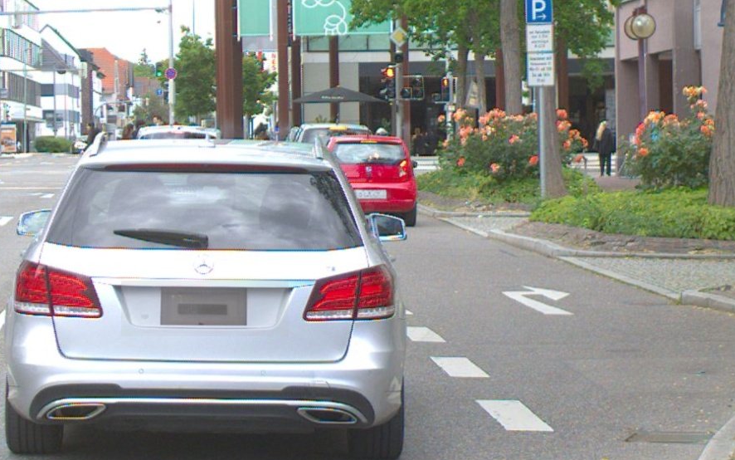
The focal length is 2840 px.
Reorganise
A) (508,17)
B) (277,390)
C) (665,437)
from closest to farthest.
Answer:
1. (277,390)
2. (665,437)
3. (508,17)

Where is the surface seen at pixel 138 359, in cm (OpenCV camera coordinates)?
(-96, 54, 1195)

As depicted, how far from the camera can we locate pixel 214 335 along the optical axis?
12.0 m

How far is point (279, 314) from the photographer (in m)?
12.1

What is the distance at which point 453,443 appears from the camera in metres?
14.2

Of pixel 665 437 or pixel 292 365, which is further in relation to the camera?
pixel 665 437

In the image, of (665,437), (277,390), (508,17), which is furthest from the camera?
(508,17)

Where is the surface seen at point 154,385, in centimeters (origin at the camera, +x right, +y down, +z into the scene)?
(-89, 65, 1188)

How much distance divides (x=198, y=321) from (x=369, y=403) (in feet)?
2.65

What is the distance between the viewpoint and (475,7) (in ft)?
197

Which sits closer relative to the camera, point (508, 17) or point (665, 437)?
point (665, 437)

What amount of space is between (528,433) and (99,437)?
330 centimetres

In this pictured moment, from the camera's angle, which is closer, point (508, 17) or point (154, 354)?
point (154, 354)

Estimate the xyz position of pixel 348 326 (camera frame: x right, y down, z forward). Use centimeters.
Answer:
(-8, 41, 1206)

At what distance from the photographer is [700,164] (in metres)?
37.6

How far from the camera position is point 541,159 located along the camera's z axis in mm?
53750

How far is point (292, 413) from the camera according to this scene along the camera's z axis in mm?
11906

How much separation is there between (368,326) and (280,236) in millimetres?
537

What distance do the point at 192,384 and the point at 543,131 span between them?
42.1 meters

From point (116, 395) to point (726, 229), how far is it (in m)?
23.2

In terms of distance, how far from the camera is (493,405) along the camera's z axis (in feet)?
53.0

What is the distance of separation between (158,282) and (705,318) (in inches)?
484

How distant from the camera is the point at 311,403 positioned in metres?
11.9
